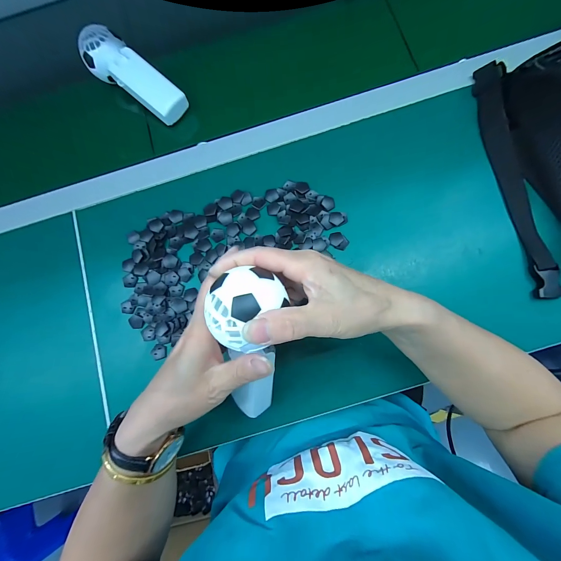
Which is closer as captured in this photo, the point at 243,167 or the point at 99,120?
the point at 243,167

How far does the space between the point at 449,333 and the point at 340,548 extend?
16.4 centimetres

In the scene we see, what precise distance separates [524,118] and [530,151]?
0.136ft

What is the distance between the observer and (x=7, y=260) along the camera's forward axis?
1.586 feet

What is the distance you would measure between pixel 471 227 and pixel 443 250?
0.045 meters

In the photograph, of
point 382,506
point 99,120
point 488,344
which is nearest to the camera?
point 382,506

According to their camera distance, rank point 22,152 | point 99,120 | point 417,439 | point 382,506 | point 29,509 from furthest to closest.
point 99,120, point 22,152, point 29,509, point 417,439, point 382,506

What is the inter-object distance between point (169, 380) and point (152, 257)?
199mm

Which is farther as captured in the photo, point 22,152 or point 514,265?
point 22,152

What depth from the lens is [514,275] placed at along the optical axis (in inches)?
12.10

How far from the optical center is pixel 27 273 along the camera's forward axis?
21.08 inches

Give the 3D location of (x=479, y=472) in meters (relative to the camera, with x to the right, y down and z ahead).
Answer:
(0.164, 0.158, 0.212)

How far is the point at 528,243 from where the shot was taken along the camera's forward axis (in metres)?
0.310

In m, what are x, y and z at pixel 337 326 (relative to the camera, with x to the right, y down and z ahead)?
(0.038, 0.030, 0.170)

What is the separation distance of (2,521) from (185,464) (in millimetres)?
400

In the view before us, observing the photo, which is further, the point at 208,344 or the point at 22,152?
the point at 22,152

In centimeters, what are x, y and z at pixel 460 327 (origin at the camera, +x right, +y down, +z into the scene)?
(13.9, 3.6, 20.0)

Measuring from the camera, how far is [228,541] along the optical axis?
7.47 inches

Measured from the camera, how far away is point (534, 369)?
8.41 inches

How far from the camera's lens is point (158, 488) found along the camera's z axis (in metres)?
0.254

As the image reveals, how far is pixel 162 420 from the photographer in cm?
19.4

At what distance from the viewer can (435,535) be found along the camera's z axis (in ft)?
0.523

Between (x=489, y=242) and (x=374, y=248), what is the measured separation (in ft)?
0.448
